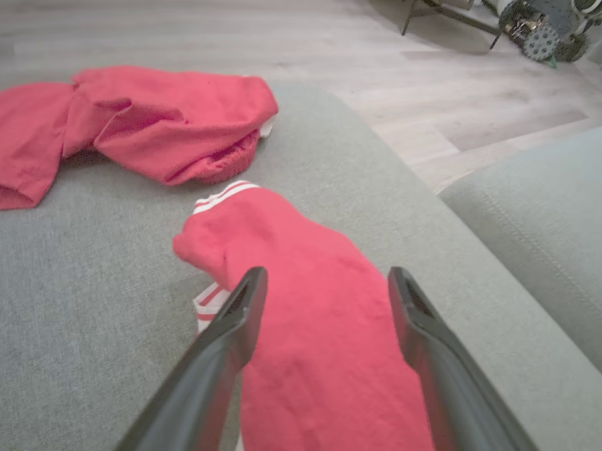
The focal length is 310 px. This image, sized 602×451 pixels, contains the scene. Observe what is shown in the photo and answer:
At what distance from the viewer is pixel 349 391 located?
0.137 m

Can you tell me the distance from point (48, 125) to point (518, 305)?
1.439 feet

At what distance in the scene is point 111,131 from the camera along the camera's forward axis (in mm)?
253

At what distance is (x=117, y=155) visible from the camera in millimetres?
254

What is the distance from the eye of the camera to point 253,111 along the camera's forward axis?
0.291 metres

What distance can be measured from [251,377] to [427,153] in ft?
3.600

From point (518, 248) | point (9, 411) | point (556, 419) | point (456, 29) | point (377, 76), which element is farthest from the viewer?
point (456, 29)

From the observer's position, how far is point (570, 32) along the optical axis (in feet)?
6.557

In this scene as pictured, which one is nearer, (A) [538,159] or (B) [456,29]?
(A) [538,159]

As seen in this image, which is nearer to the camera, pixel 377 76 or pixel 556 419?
pixel 556 419

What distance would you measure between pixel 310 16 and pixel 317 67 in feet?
1.797

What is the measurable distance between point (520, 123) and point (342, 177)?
1489 millimetres

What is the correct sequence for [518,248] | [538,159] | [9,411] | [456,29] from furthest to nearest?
[456,29] > [538,159] > [518,248] > [9,411]

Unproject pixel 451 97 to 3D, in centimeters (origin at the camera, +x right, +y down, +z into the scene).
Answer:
(68.0, -57.8, 139.0)

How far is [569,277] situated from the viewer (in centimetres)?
35.6

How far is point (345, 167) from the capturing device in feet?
1.120

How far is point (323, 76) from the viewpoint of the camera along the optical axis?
50.22 inches

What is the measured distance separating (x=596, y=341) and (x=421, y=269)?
27.5 centimetres

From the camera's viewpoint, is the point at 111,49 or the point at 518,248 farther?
the point at 111,49

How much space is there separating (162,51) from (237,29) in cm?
38.2

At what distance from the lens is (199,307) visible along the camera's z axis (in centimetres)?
19.3

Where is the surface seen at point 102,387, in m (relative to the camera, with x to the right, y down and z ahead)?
(-0.114, 0.093, 0.175)

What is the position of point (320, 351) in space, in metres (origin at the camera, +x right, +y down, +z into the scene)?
(0.009, 0.059, 0.139)
